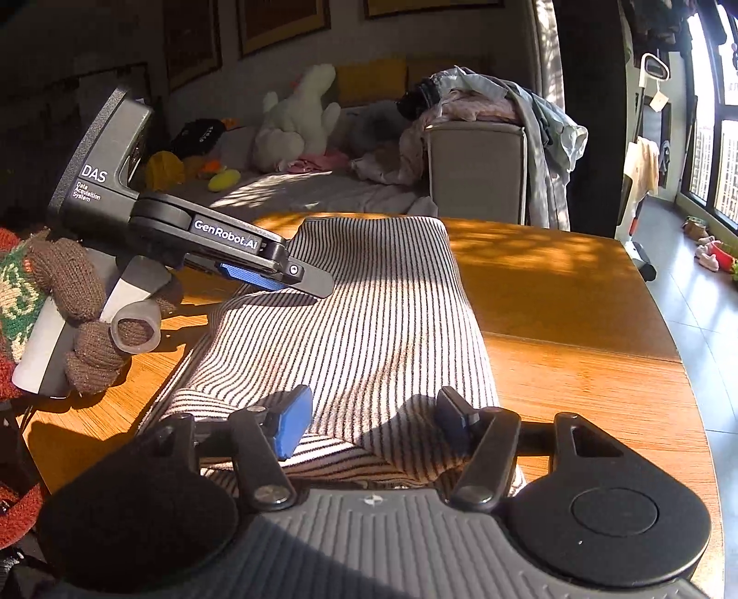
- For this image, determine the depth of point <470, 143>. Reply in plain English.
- From where the picture was taken, point <470, 143> is about 2.4 ft away.
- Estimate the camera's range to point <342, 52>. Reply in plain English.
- Point <342, 52> has a depth from the camera of 4.7 ft.
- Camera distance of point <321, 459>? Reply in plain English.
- Along the camera's viewing axis, point <321, 459> is 0.4 ft out.
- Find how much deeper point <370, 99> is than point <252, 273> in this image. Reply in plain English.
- With point <252, 273> set to zero depth, point <370, 99> sits at 4.1 ft.
